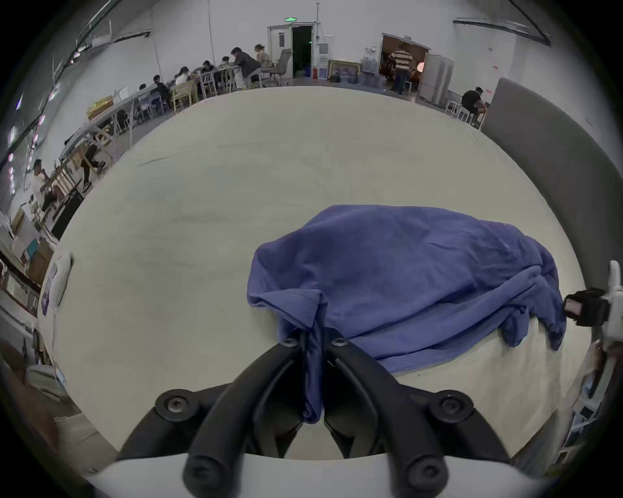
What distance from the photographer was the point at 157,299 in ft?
0.525

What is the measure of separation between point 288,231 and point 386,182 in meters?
0.184

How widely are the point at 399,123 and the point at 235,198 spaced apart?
0.567 m

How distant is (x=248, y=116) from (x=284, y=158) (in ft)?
1.127

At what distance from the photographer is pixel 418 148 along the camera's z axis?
14.42 inches

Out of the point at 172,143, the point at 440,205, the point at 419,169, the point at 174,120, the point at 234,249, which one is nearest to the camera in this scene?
the point at 234,249

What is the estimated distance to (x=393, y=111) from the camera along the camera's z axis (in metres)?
0.559

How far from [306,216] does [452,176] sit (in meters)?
0.349

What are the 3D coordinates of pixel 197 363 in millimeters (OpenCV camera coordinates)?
(-109, 109, 132)

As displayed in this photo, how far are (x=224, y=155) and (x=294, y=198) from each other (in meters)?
0.209

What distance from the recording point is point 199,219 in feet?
0.731

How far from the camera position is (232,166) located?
0.292 metres

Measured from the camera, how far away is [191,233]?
0.210 metres

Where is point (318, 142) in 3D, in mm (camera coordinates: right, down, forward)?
(15, -223, 342)

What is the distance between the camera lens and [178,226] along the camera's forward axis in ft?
0.707

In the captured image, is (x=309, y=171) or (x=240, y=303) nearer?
(x=240, y=303)

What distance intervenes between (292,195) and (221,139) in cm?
30.5

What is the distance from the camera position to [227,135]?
1.244 feet

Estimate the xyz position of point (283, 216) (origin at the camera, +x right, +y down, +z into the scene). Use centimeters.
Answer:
(-3.6, -4.2, 22.6)

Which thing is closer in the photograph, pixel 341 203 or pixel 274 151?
pixel 341 203

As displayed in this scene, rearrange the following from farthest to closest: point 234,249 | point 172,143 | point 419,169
point 172,143
point 419,169
point 234,249

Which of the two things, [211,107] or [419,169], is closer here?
[419,169]

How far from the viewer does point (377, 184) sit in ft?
0.876
